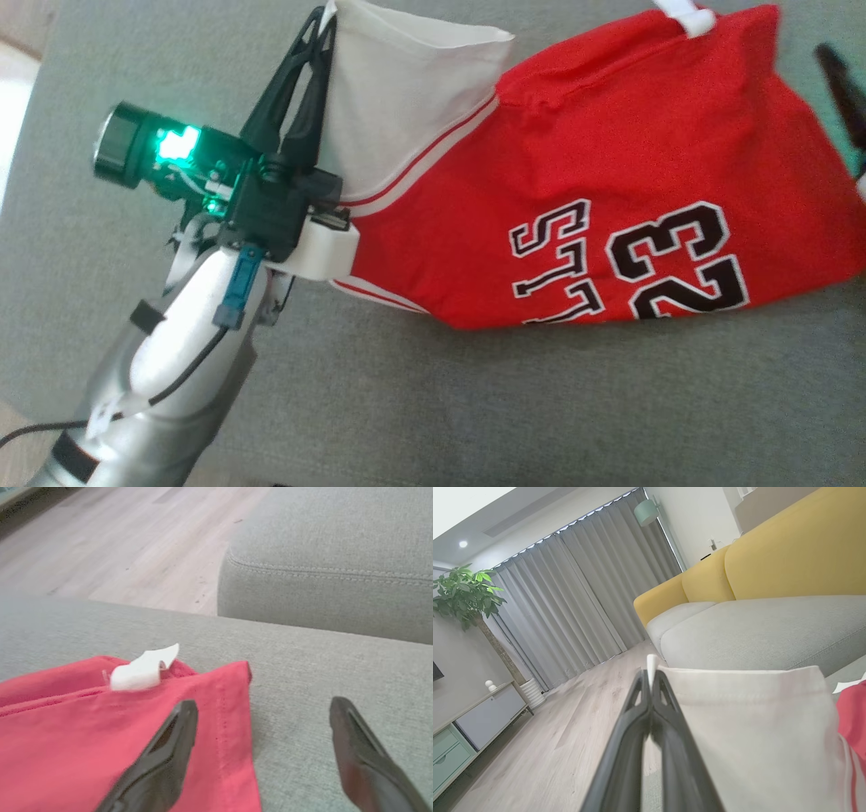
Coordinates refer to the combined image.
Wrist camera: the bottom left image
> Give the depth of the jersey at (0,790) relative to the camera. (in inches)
5.7in
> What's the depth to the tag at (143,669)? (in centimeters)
17.2cm
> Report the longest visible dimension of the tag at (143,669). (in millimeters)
36mm
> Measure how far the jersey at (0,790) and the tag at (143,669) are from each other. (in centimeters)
8.3cm
